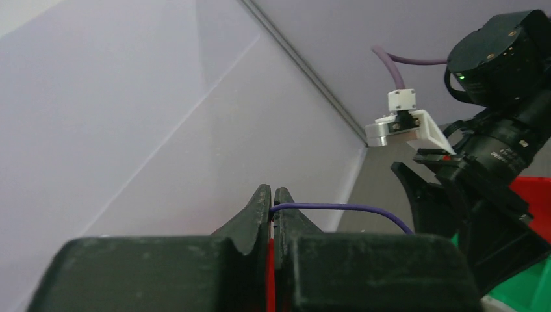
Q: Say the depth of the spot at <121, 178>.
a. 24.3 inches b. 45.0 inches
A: a
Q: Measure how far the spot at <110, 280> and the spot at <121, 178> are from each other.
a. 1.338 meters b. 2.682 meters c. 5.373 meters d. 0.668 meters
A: d
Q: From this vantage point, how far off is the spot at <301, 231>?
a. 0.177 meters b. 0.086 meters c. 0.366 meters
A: b
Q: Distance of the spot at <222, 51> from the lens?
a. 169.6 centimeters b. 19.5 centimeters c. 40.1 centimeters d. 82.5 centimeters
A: d
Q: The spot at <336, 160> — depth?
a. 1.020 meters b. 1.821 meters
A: a
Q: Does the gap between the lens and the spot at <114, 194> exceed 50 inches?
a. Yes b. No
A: b
